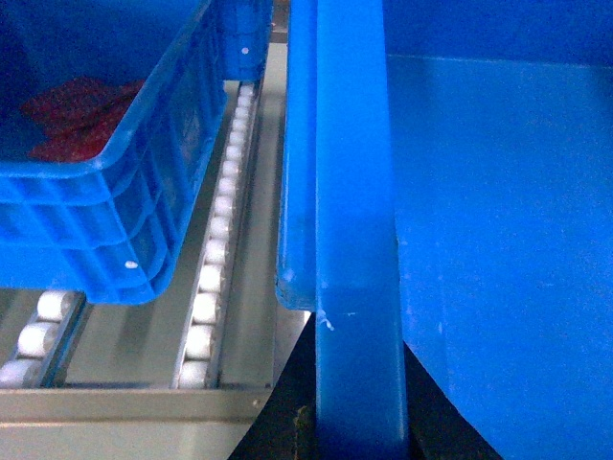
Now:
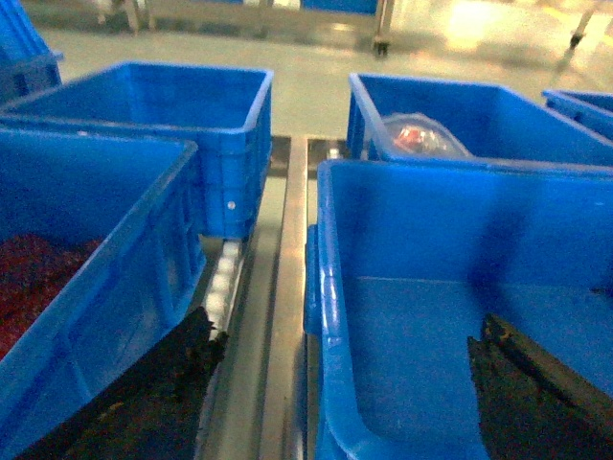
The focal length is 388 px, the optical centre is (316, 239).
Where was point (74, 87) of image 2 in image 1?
out of view
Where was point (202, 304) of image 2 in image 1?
[222, 155]
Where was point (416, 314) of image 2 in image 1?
hidden
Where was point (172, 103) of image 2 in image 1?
out of view
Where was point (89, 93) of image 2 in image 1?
out of view
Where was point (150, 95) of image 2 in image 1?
out of view
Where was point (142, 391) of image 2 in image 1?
on the gripper
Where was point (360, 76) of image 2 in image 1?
out of view
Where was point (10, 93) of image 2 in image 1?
out of view
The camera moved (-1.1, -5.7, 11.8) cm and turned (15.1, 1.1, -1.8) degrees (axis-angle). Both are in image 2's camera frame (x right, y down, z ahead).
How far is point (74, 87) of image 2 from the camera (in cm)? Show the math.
Same point in image 1: out of view, so can't triangulate
Depth by eye ≈ 64.3 cm
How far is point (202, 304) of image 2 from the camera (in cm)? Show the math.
Same point in image 1: (222, 155)
Lens distortion: small
Corrected for the turn = (222, 155) rotated by (-15.1, -1.1, 1.8) degrees = (217, 255)
Shift in y = 255 - 304 = -49 px
Pixels from centre = 255 - 239 = 16 px
Depth = (focal length · move down - pixels from centre · move ahead) / shift = (388 · (-5.7) - 16 · 11.8) / (-49) = (-2211.6 - 188.8) / (-49) = -2400.4 / (-49) = 49.0 cm
